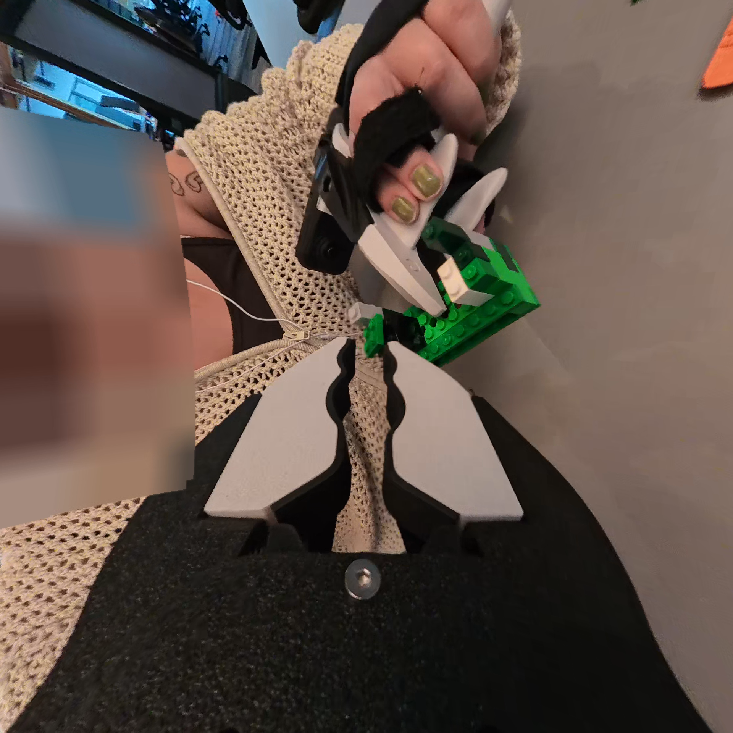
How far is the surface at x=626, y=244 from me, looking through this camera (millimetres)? 165
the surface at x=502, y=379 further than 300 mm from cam no
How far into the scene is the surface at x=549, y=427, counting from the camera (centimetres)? 19.0
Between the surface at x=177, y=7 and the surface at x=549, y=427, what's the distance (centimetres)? 633.3
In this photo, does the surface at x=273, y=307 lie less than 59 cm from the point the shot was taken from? yes
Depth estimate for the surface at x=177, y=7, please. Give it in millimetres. 3854
